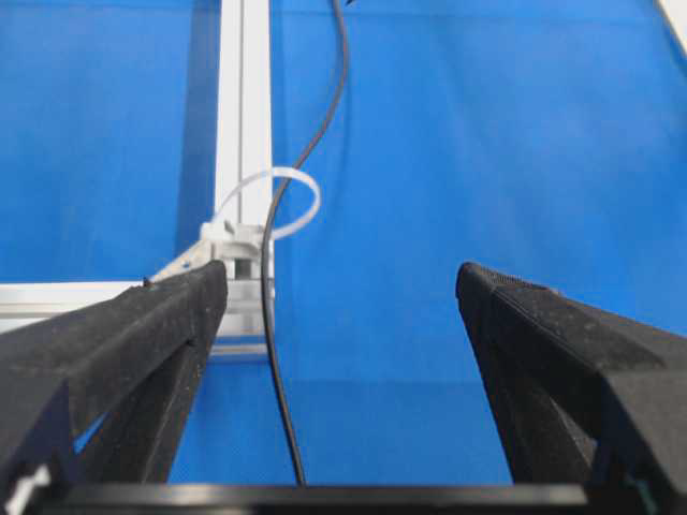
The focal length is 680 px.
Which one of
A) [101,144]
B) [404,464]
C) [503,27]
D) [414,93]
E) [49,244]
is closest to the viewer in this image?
[404,464]

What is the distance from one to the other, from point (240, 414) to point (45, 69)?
260 mm

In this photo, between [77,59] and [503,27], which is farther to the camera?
[503,27]

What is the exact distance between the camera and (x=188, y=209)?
373 millimetres

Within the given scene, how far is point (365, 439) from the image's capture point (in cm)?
30.9

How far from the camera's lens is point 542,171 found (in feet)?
1.363

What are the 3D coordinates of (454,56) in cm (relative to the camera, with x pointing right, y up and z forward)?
(8.5, 13.5, 47.0)

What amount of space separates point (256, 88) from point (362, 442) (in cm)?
21.4

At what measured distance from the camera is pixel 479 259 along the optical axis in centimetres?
37.3

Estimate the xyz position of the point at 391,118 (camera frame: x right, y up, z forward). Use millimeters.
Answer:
(37, 84, 429)

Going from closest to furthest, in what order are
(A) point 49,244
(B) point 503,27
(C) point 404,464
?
(C) point 404,464 < (A) point 49,244 < (B) point 503,27

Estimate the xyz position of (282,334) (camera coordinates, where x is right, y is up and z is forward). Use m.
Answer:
(-0.024, -0.040, 0.335)

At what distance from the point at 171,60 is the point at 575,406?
0.400 meters

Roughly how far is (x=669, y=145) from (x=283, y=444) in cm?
31.6

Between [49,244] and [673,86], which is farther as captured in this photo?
[673,86]

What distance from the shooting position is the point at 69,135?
39.6 cm

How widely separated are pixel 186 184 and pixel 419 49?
0.194m

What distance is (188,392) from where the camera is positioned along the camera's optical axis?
0.137 meters

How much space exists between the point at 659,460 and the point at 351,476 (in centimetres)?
24.3

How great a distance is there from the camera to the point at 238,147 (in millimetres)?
372

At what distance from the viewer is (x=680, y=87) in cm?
47.5

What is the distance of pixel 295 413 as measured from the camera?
0.313 meters

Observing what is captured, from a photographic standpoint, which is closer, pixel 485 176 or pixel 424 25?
pixel 485 176
